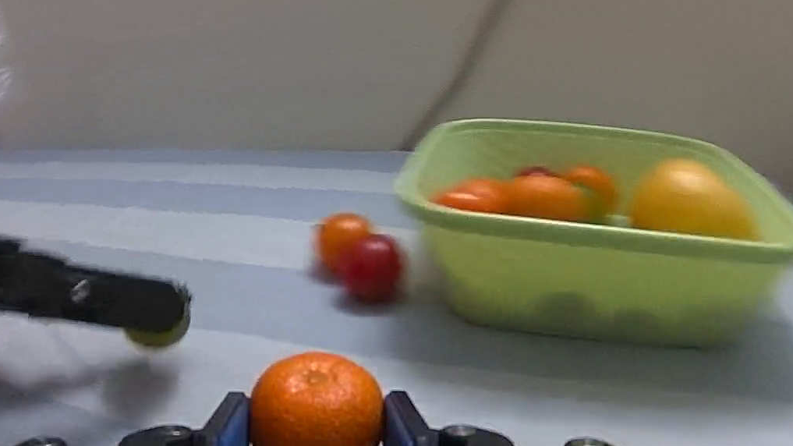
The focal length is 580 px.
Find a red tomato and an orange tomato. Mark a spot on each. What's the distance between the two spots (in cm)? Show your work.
Red tomato: at (373, 265), depth ≈ 22.9 cm
Orange tomato: at (532, 195), depth ≈ 21.3 cm
Gap in the image plane ≈ 6.8 cm
Depth gap = 22.9 - 21.3 = 1.6 cm
Straight-line distance = √(gap in the image plane² + depth gap²) = √(6.8² + 1.6²) = 7.0 cm
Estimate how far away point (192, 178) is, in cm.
41.3
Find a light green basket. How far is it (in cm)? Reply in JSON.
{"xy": [610, 283], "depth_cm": 17.6}
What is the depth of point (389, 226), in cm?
30.5
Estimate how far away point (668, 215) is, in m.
0.185
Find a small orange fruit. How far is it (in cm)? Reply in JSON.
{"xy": [316, 409], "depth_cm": 11.7}
